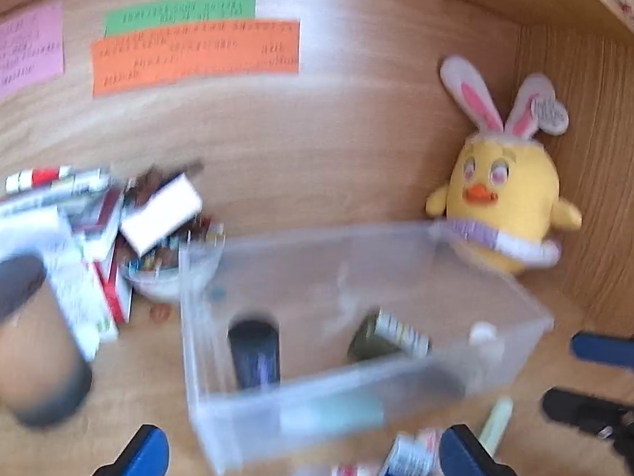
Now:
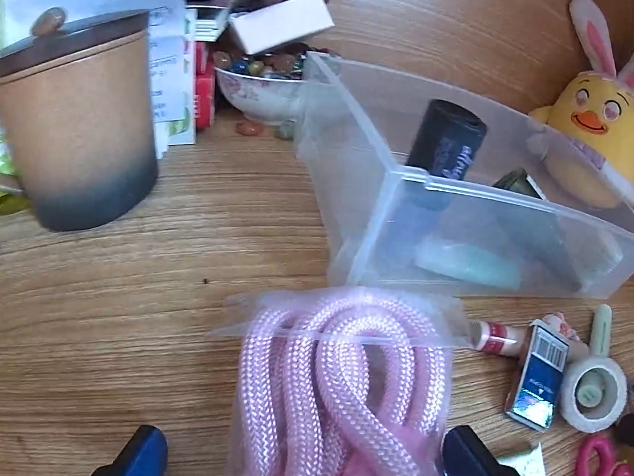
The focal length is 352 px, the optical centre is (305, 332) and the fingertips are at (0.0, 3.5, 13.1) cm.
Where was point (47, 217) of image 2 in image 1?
[19, 419]
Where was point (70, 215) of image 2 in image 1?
[34, 420]
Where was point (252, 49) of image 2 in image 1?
[142, 248]
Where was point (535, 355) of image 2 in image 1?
out of view
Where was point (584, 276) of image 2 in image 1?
[466, 382]
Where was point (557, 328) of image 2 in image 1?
[425, 443]
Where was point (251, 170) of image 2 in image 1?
[165, 357]
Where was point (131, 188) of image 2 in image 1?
[73, 395]
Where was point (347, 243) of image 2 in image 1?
[206, 448]
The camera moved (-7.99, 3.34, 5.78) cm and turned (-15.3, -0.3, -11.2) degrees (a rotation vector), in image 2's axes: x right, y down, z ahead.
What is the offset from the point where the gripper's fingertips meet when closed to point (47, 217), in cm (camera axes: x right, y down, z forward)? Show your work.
Same point in image 1: (19, 419)
Lens distortion: too large to triangulate
Depth by eye: about 15.2 cm
Right of the camera: about -14.6 cm
Down from the camera: about -6.5 cm
From the fingertips = (right, down, depth) - fingertips = (-14.6, -6.5, 15.2) - (0.0, 3.5, 13.1) = (-14.6, -10.0, 2.1) cm
Is that point where the fingertips would close? no
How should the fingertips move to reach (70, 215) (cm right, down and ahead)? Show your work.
Same point in image 1: (34, 420)
Lens distortion: too large to triangulate
Depth by eye: about 15.4 cm
Right of the camera: about -12.9 cm
Down from the camera: about -6.4 cm
From the fingertips = (right, down, depth) - fingertips = (-12.9, -6.4, 15.4) - (0.0, 3.5, 13.1) = (-12.9, -9.9, 2.3) cm
Is that point where the fingertips would close? no
